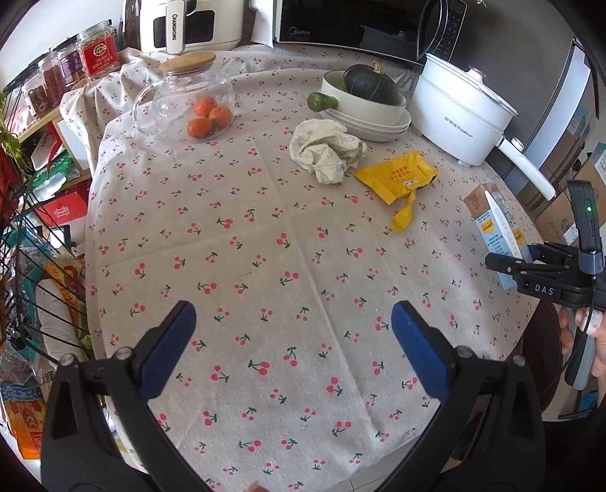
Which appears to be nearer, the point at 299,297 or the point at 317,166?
the point at 299,297

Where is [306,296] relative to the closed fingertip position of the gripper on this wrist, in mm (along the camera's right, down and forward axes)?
(13, 19, 80)

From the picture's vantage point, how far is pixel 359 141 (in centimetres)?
27.2

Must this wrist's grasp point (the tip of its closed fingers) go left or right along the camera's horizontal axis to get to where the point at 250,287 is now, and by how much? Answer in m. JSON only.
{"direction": "left", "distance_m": 0.038}

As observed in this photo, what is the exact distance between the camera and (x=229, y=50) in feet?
1.215

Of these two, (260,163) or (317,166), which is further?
(260,163)

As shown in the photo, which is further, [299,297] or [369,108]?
[369,108]

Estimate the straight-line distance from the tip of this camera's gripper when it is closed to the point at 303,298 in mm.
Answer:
82

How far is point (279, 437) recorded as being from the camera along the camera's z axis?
13.9 cm

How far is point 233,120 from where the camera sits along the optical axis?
13.84 inches

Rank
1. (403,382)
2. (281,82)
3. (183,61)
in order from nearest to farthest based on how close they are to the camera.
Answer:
(403,382)
(183,61)
(281,82)

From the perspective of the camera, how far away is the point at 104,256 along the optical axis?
20.2 centimetres

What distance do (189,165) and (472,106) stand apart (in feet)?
1.580

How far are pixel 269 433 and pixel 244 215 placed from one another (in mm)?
217

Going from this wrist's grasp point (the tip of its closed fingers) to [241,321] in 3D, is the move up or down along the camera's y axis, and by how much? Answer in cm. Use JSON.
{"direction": "down", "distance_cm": 3.9}

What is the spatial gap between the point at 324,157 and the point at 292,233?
0.106m

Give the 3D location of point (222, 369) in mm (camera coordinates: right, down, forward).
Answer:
(-59, 111, 167)

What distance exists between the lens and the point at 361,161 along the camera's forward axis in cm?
32.0

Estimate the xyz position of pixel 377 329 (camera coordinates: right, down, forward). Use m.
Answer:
(0.080, 0.086, 0.199)

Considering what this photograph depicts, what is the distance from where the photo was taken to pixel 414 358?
79mm

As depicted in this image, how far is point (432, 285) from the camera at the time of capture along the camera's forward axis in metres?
0.227

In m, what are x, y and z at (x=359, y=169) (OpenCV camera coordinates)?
(0.095, -0.097, 0.312)

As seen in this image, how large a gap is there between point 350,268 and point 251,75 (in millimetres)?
399

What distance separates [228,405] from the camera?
0.493 ft

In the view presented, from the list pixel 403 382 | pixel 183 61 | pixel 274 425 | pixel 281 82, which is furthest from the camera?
pixel 281 82

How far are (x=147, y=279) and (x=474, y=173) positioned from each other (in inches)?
23.10

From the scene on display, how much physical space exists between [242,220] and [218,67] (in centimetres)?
34.1
